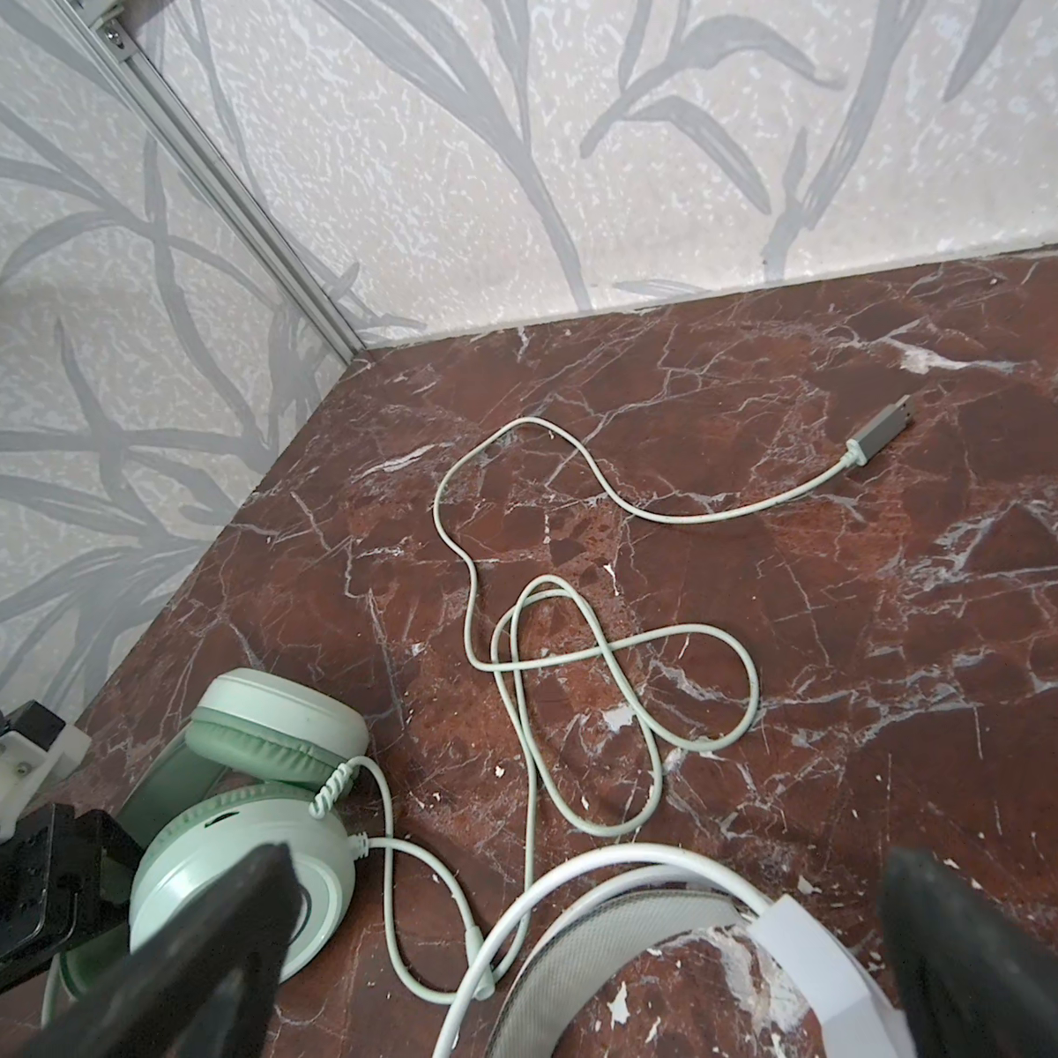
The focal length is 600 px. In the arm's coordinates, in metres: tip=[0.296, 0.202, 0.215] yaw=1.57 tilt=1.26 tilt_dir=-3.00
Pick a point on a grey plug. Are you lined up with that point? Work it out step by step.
Grey plug: at (882, 430)
Going straight down, the gripper lands at: (794, 1025)
Offset right in the image ≈ 0.123 m
Offset up in the image ≈ 0.260 m
Image right, in the arm's axes = (cos(yaw), sin(yaw)) = (cos(1.57), sin(1.57)) = (0.001, 1.000)
Image up, in the arm's axes = (-sin(yaw), cos(yaw)) = (-1.000, 0.001)
Move = offset right × image right + offset up × image up = 0.123 × (0.001, 1.000) + 0.260 × (-1.000, 0.001) = (-0.260, 0.123) m
Goal = tip + move = (0.296, 0.202) + (-0.260, 0.123) = (0.036, 0.325) m
Length of the move = √((-0.260)² + 0.123²) = 0.288 m
Lined up (within 0.02 m)? 0.288 ≥ 0.02, so no
